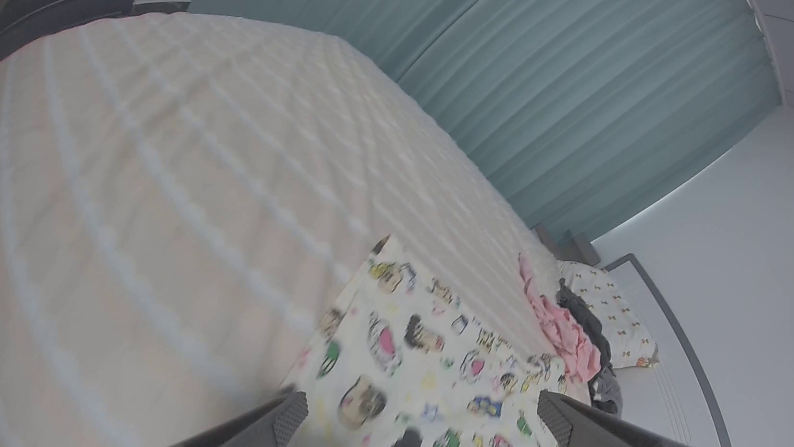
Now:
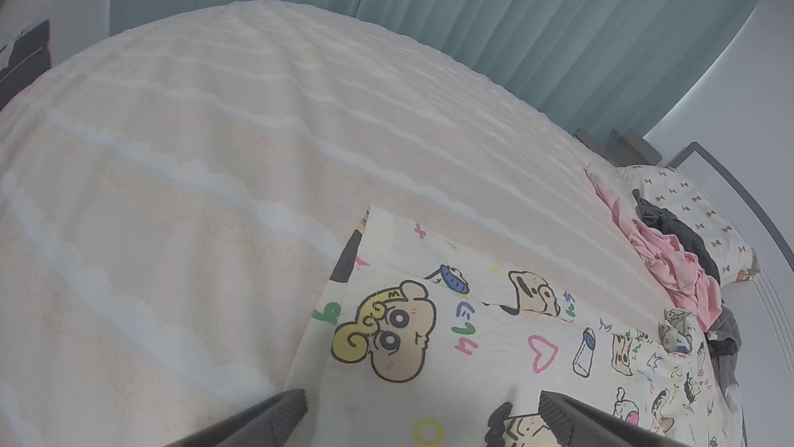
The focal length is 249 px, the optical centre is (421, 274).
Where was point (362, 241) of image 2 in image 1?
[384, 246]
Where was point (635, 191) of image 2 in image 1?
[562, 279]
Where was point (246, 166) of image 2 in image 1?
[344, 199]
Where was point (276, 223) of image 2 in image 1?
[356, 228]
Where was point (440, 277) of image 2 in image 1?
[407, 268]
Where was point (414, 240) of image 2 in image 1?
[401, 252]
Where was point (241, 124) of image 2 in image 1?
[340, 174]
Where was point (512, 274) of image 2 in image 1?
[435, 280]
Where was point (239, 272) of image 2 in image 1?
[344, 239]
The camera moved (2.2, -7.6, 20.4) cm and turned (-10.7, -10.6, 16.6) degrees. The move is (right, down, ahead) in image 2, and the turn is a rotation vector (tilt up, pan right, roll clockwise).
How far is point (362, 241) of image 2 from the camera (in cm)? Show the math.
Same point in image 1: (384, 246)
Lens distortion: small
Corrected for the turn = (384, 246) rotated by (10.7, 10.6, -16.6) degrees = (416, 204)
Parallax in x = 416 − 362 = 54 px
Pixels from centre = 416 − 421 = -5 px
Depth = (focal length × move right − pixels from centre × move ahead) / parallax = (249 × 2.2 − (-5) × 20.4) / 54 = (547.8 − (-102)) / 54 = 649.8 / 54 = 12.0 cm
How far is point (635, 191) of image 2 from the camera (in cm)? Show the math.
Same point in image 1: (562, 279)
Lens distortion: too large to triangulate
Estimated depth ≈ 69.9 cm
